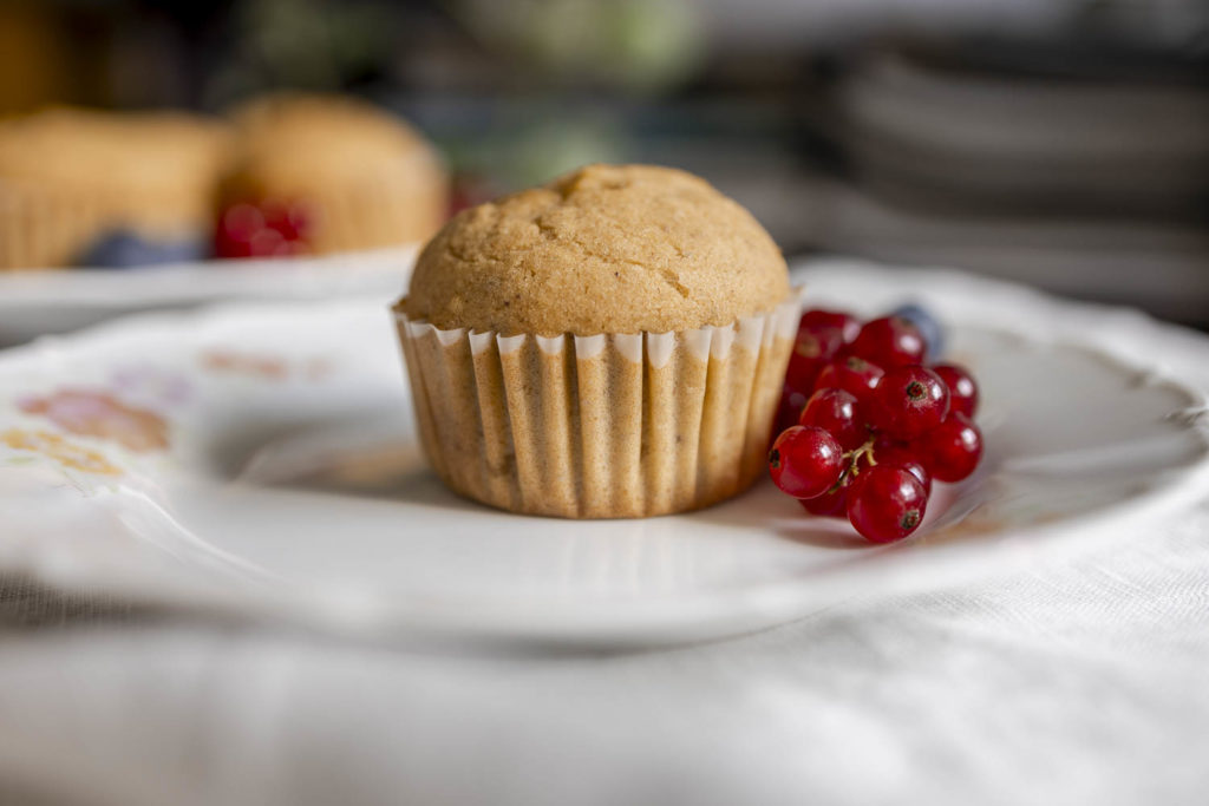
Q1. Find the depth of the muffin seen at (598, 347).
A1. 8.9 inches.

Q2. What's farther from the viewpoint: the surface at (544, 274) or the blurred muffin in background seen at (326, 179)?
A2. The more distant is the blurred muffin in background seen at (326, 179).

Q3. Give me the depth of the paper muffin liner seen at (599, 413).
A3. About 9.1 inches from the camera.

Q4. i need the depth for the currant cluster seen at (871, 419)
A4. The camera is 9.1 inches from the currant cluster seen at (871, 419).

Q5. Would you say the surface at (899, 498) sits under 4.5 inches away from the camera? Reply YES or NO.
A5. NO

Q6. What's the z-distance of the surface at (867, 633) from the camera?
A6. It's roughly 7.8 inches from the lens.

Q7. In this picture, how far from the camera is the surface at (517, 364)?
A7. 9.1 inches.

Q8. Let me check the distance from the muffin seen at (598, 347) to the blurred muffin in background seen at (326, 179).
A8. Just about 9.4 inches.

